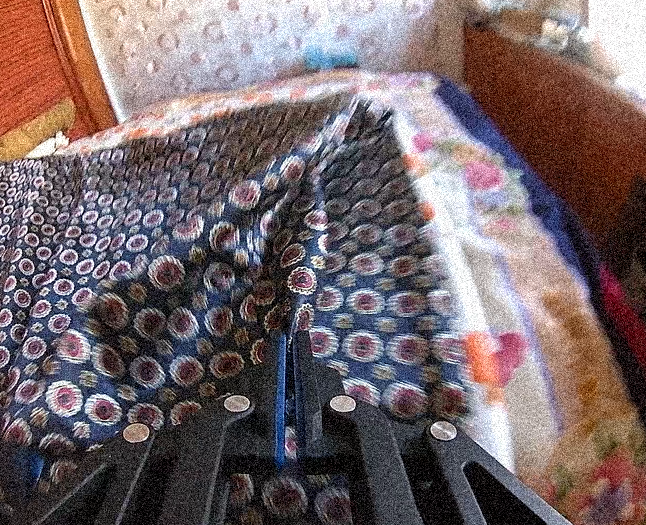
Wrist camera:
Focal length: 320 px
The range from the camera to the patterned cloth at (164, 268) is 0.159 m.
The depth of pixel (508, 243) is 0.510 m.
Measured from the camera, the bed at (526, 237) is 0.515 m away.
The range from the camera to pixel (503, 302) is 0.432 m.
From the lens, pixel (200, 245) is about 0.165 m away.
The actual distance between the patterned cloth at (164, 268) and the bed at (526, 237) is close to 0.579 m.
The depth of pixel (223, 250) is 0.165 m.
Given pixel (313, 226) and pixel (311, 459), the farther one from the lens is pixel (313, 226).
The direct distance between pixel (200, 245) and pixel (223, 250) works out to 0.013 m.
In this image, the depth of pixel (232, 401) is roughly 0.075 m.
